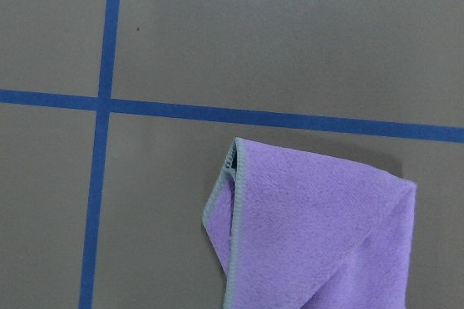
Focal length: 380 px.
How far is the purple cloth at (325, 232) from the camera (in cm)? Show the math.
Real size ≈ 13.2 cm
Opposite edges: (204, 225), (411, 237)
Size in pixels = √((411 - 204)² + (237 - 225)²) = 207 px
Depth = focal length · real size / size in pixels = 380 · 13.2 / 207 = 24.2 cm
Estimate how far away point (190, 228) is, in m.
0.28
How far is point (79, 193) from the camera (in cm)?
28.6
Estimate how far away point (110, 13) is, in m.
0.28
